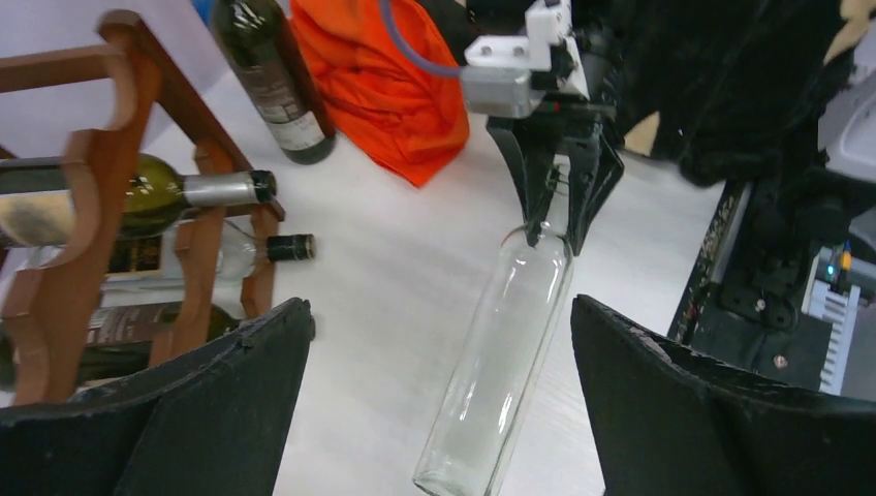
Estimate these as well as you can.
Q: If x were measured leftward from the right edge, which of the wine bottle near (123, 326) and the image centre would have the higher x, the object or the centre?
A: the object
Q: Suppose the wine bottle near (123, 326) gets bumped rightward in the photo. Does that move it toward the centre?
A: yes
